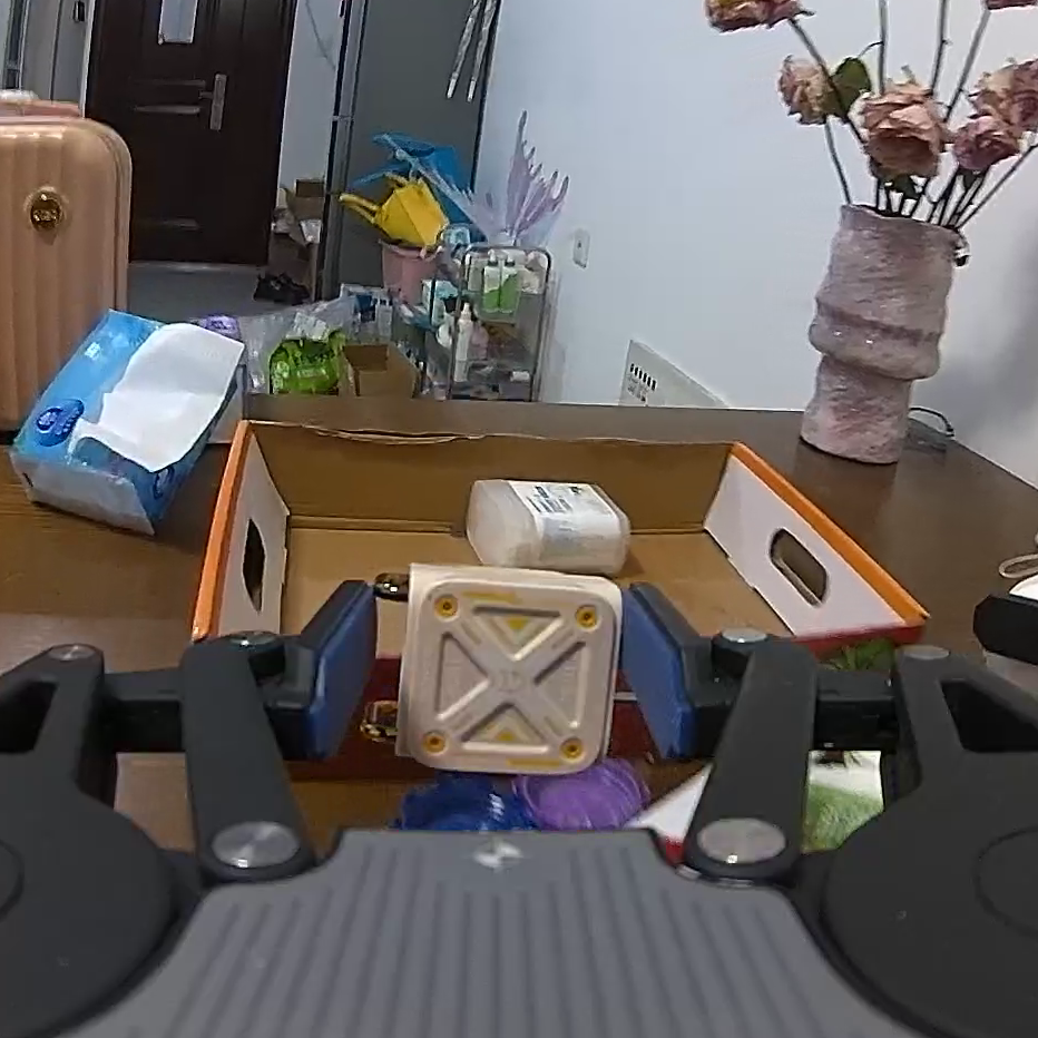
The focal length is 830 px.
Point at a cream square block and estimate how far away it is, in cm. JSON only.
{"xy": [506, 675], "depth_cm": 14.2}
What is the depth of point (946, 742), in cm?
7.2
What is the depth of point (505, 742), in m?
0.14
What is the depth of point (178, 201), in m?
4.52
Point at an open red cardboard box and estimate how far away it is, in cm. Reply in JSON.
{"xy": [830, 562], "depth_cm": 43.8}
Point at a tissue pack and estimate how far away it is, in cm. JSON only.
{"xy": [129, 417], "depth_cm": 47.2}
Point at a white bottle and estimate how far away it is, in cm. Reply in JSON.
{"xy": [547, 525], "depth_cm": 47.6}
